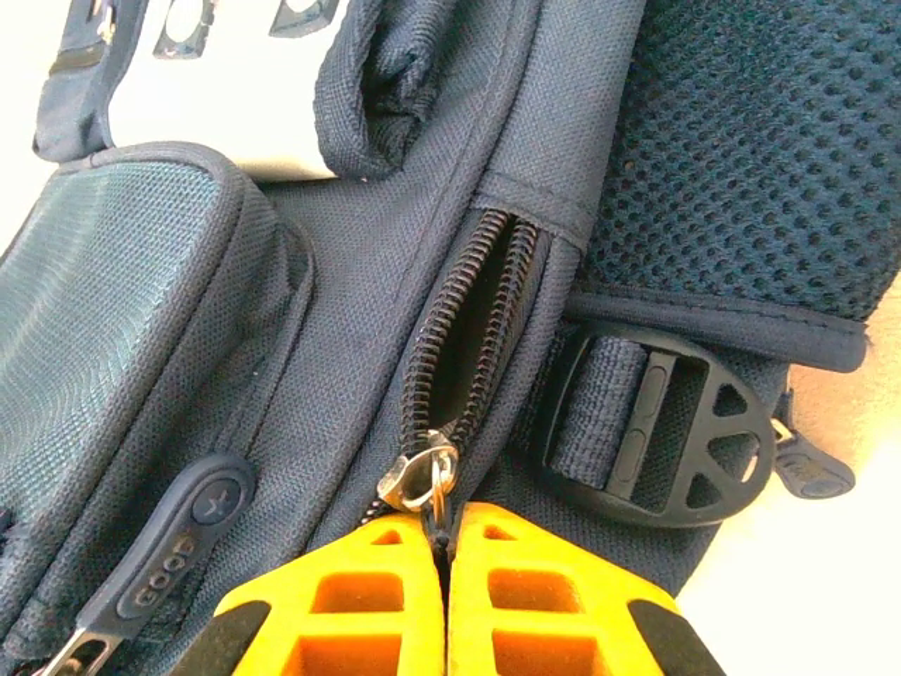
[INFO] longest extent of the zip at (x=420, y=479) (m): 0.048
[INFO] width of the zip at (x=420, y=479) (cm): 1.4
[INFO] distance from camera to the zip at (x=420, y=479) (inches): 3.2
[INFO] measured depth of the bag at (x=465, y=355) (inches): 3.4
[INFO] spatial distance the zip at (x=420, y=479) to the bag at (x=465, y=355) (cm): 2.0
